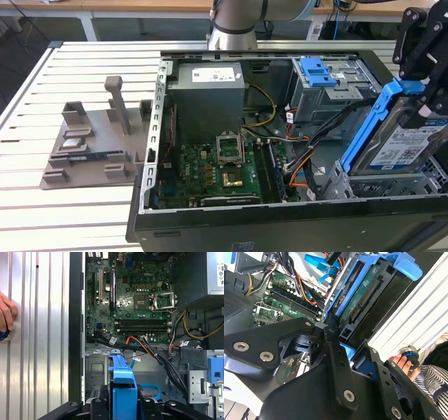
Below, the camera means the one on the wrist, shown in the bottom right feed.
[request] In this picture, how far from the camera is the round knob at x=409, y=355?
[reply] Roughly 45.8 cm
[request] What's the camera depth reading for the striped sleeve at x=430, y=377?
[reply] Roughly 69.6 cm
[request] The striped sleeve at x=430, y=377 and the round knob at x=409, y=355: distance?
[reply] Roughly 36.7 cm
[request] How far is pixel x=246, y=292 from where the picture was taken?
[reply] Roughly 36.2 cm
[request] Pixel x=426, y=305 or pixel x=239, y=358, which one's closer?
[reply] Pixel x=239, y=358
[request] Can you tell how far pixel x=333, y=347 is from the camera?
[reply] Roughly 9.6 cm
